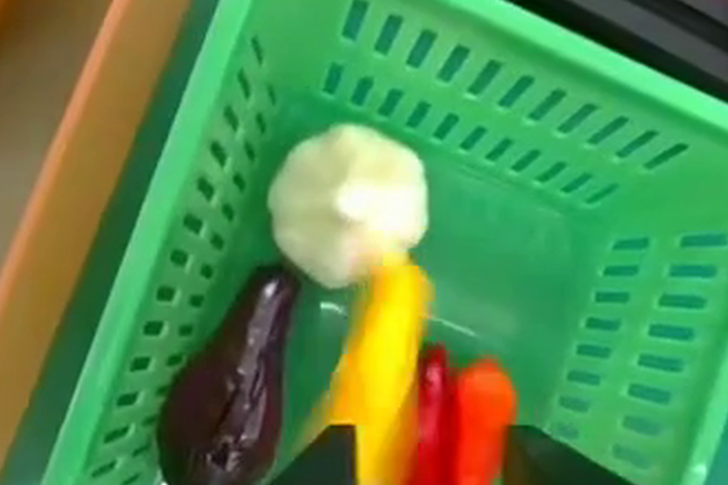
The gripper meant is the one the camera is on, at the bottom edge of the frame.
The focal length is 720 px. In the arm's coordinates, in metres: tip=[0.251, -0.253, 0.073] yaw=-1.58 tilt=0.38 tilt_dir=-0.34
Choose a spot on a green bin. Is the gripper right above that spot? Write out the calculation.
Green bin: pixel (616, 189)
Going straight down, the gripper lands at: (383, 413)
Offset right in the picture ≈ 0.053 m
Offset up in the picture ≈ 0.054 m
Picture right, in the arm's axes = (cos(yaw), sin(yaw)) = (cos(-1.58), sin(-1.58)) = (-0.009, -1.000)
Picture up, in the arm's axes = (-sin(yaw), cos(yaw)) = (1.000, -0.009)
Move = offset right * picture right + offset up * picture up = 0.053 * (-0.009, -1.000) + 0.054 * (1.000, -0.009) = (0.054, -0.053) m
New position = tip + move = (0.251, -0.253) + (0.054, -0.053) = (0.305, -0.306) m
Length of the move = sqrt(0.054^2 + (-0.053)^2) = 0.076 m
Lined up (within 0.02 m)? 0.076 >= 0.02, so no
